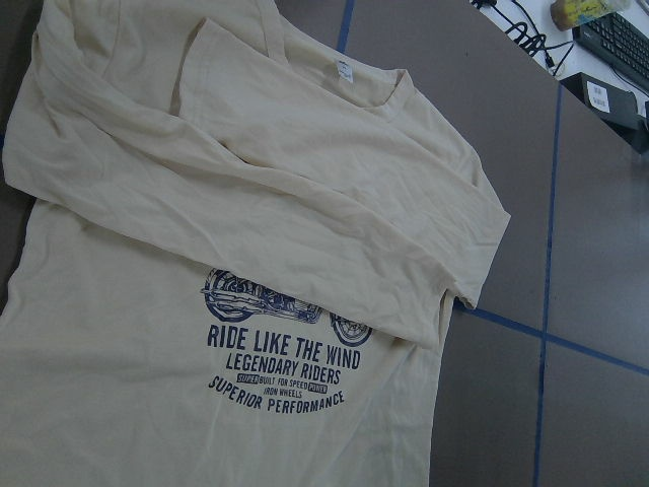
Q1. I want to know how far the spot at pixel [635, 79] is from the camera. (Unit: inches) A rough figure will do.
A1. Roughly 47 inches from the viewpoint.

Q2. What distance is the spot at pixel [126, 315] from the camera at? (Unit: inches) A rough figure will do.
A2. The camera is 13 inches from the spot at pixel [126, 315].

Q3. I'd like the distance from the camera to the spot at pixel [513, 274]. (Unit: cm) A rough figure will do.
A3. Close to 61 centimetres.

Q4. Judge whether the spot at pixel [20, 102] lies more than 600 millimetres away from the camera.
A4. no

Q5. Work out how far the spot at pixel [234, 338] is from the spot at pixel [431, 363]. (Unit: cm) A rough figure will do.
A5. I get 23 centimetres.

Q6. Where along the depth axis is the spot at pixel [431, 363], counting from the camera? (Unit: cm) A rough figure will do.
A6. The camera is 50 centimetres from the spot at pixel [431, 363].

